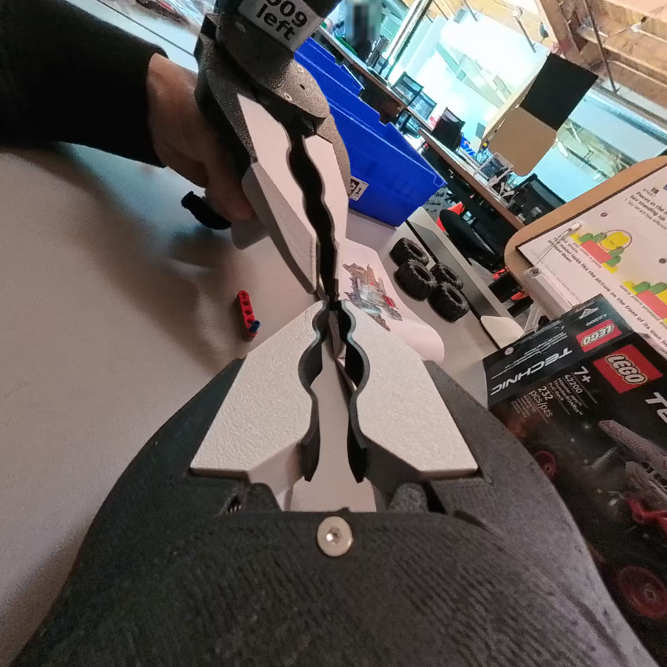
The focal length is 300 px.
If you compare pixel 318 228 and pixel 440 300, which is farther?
pixel 440 300

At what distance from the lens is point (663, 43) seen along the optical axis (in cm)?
429.1

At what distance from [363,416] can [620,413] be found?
282 mm

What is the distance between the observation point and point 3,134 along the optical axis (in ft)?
0.628

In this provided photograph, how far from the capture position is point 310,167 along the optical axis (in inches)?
6.61

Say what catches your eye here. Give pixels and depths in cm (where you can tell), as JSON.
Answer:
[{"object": "small black pin", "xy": [334, 288], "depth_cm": 15.2}, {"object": "booklet", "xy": [366, 293]}]

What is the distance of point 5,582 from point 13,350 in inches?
3.40

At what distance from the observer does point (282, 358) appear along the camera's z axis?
0.095 meters

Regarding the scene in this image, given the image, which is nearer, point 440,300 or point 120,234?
point 120,234

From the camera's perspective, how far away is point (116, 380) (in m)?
0.144

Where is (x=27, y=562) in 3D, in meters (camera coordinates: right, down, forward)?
(-0.099, 0.074, 0.098)

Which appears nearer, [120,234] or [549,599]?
[549,599]

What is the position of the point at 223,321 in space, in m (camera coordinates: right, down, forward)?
(-0.074, -0.009, 0.199)

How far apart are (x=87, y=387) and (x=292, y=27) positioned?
0.224 metres

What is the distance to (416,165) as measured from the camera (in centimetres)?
42.2

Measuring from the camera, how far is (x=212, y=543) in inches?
1.94

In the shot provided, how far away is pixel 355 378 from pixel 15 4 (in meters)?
0.269

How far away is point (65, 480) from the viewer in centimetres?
11.4
